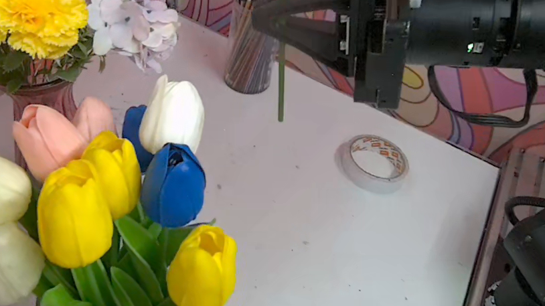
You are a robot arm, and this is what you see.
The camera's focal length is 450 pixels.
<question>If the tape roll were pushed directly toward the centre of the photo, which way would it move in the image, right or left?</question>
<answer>left</answer>
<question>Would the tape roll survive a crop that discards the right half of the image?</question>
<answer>no</answer>
